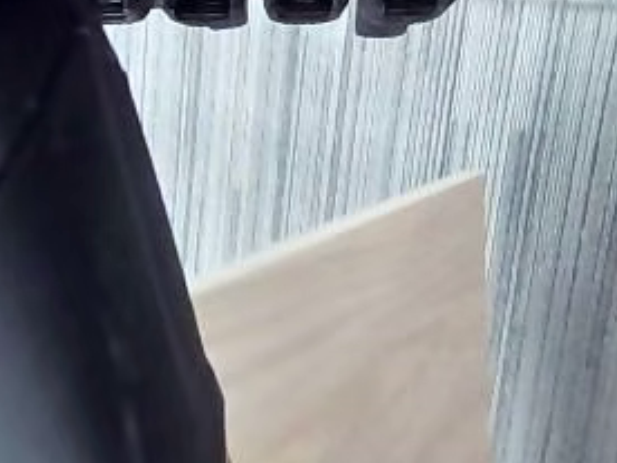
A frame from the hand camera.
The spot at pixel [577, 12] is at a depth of 0.54 meters.
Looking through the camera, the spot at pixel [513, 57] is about 0.57 meters away.
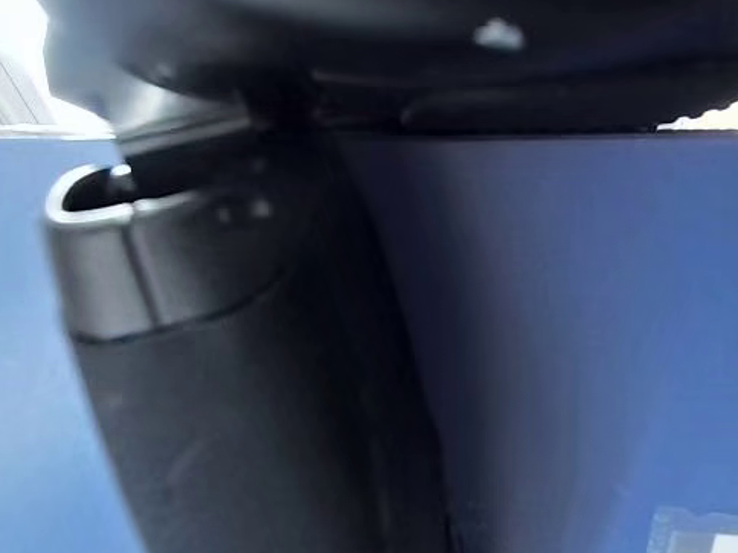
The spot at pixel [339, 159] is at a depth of 0.08 meters.
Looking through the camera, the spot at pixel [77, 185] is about 0.07 meters away.
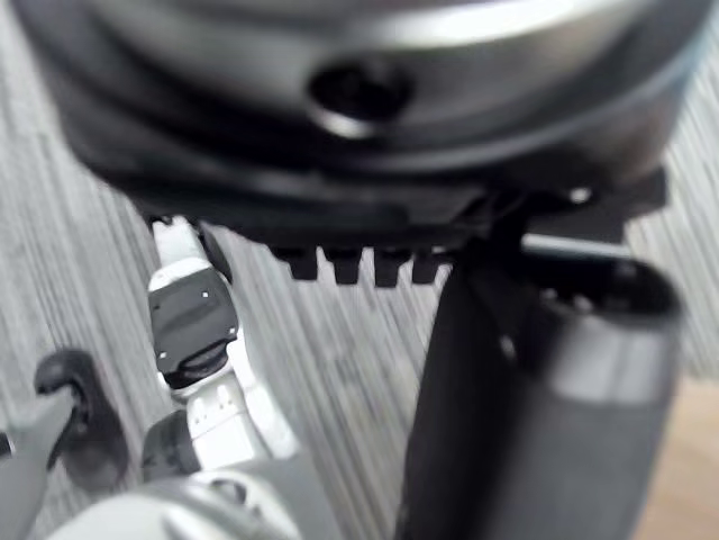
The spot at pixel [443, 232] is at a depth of 0.08 meters.
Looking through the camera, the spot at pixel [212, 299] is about 0.28 meters away.
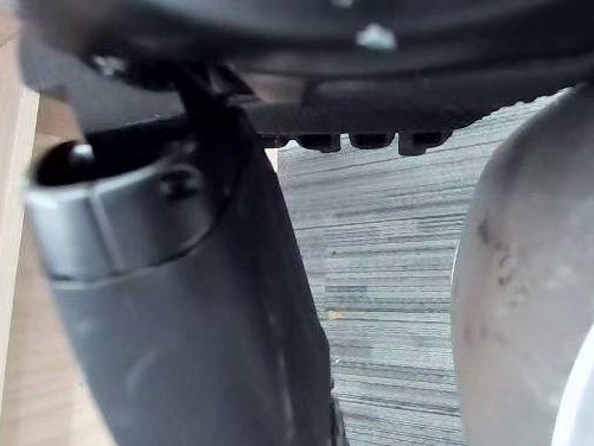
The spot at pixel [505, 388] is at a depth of 0.06 meters.
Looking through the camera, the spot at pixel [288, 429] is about 0.06 meters away.
